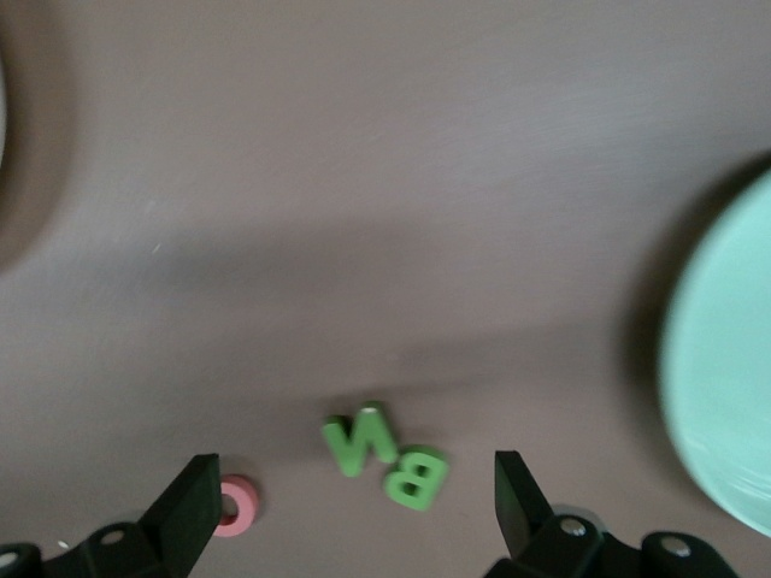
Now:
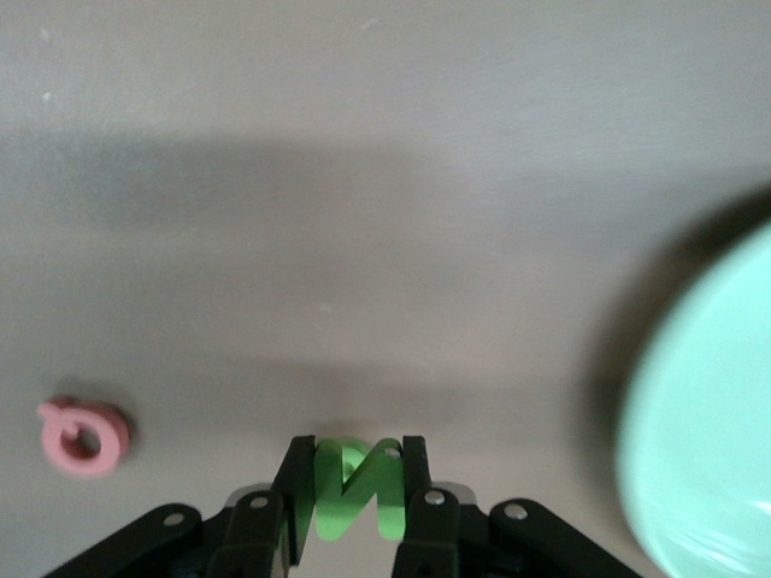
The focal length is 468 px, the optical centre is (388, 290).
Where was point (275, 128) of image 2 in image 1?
[319, 230]
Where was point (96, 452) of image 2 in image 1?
[236, 513]
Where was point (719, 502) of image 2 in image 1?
[768, 443]
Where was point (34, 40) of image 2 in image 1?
[140, 215]
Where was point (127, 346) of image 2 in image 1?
[242, 422]
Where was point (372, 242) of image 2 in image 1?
[413, 296]
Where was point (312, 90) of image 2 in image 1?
[341, 196]
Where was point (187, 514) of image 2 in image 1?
on the gripper
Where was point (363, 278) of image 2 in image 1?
[412, 325]
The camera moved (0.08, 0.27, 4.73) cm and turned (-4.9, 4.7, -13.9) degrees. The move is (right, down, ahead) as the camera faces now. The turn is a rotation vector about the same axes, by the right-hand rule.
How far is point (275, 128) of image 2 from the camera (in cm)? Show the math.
Same point in image 1: (319, 230)
Lens distortion: small
Corrected for the turn = (319, 230) rotated by (4.9, -4.7, 13.9) degrees = (300, 168)
Disparity in y = 168 - 128 = 40 px
Pixels from centre = 168 - 290 = -122 px
Depth = (focal length * move down - pixels from centre * move ahead) / disparity = (468 * 0.27 - (-122) * 4.73) / 40 = (126.36 - (-577.06)) / 40 = 703.42 / 40 = 17.6 cm
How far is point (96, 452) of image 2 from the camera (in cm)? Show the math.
Same point in image 1: (236, 513)
Lens distortion: small
Corrected for the turn = (236, 513) rotated by (4.9, -4.7, 13.9) degrees = (153, 426)
Disparity in x = 153 - 96 = 57 px
Pixels from centre = 153 - 388 = -235 px
Depth = (focal length * move right - pixels from centre * move ahead) / disparity = (468 * 0.08 - (-235) * 4.73) / 57 = (37.44 - (-1111.55)) / 57 = 1148.99 / 57 = 20.2 cm
